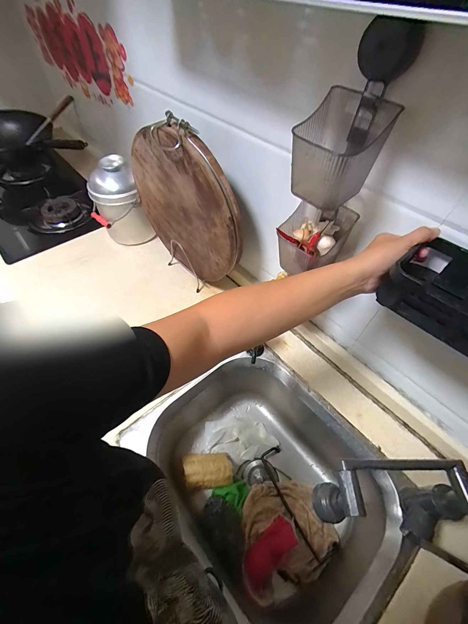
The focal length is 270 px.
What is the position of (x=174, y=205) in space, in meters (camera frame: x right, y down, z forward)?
(-0.147, -0.262, 0.668)

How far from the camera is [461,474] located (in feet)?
1.311

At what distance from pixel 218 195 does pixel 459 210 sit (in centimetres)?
37.9

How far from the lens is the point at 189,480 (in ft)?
2.135

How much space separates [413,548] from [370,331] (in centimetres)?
37.9

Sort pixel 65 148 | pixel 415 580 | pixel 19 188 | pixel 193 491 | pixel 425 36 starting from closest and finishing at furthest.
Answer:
pixel 425 36
pixel 415 580
pixel 193 491
pixel 65 148
pixel 19 188

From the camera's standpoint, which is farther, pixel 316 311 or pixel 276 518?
pixel 276 518

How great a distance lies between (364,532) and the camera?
606 millimetres

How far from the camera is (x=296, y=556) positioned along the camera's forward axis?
59.7cm

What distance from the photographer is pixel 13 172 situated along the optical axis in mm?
1340

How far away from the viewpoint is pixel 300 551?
0.600 metres

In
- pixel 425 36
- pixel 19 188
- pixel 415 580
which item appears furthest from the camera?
pixel 19 188

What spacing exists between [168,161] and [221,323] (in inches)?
17.02

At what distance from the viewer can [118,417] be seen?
0.851ft

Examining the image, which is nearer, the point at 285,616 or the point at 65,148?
the point at 285,616

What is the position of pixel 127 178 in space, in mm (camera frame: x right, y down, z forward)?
(-321, -402, 820)

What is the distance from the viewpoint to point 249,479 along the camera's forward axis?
0.706 metres

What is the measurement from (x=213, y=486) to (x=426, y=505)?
17.45 inches

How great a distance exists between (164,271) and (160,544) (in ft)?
2.536

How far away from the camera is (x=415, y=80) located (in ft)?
1.041

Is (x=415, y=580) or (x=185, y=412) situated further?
(x=185, y=412)

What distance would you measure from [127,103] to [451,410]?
1222 millimetres

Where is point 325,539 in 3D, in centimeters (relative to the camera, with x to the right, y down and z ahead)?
(20.5, 51.1, 61.2)
